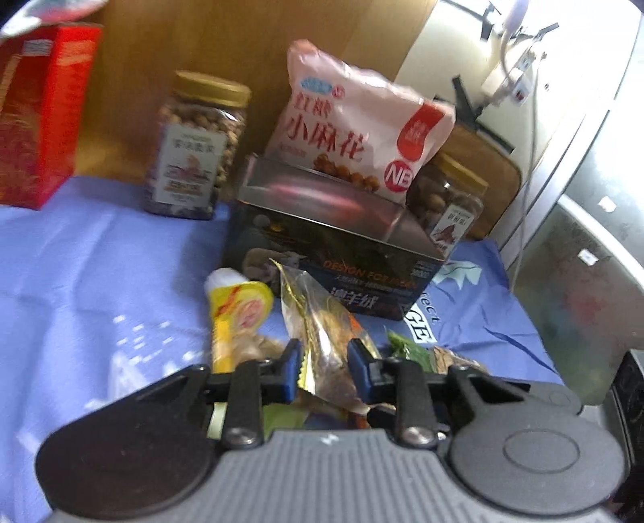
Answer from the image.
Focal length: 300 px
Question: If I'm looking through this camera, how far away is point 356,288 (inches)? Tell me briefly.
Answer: In this image, the depth of point 356,288 is roughly 11.0 in.

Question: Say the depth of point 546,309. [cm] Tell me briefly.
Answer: The distance between the lens and point 546,309 is 51.3 cm.

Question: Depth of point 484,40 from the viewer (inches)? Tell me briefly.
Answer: Relative to the camera, point 484,40 sits at a depth of 12.7 in.

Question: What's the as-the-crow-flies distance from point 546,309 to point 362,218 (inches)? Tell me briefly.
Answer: The real-world distance between point 546,309 and point 362,218 is approximately 19.9 in.

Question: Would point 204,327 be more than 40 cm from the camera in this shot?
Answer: no

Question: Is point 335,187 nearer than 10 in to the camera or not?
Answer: no

